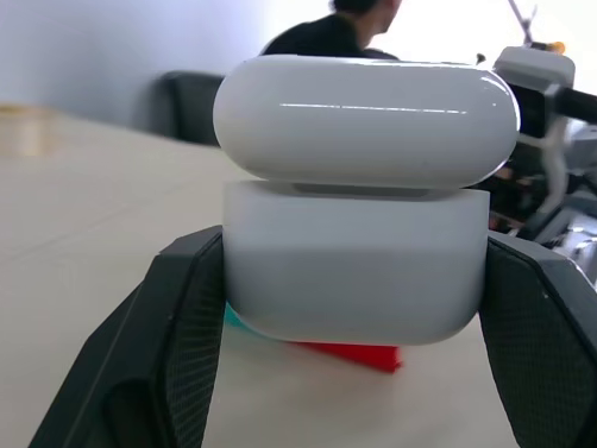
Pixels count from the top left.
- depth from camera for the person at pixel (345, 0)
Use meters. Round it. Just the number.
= 1.01
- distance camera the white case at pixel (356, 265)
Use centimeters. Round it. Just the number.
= 9
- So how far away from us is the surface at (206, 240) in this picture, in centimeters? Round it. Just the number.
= 9
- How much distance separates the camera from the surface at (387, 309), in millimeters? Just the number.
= 86
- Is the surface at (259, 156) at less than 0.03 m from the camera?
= no
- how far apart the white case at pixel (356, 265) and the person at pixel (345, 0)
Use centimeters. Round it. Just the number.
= 105
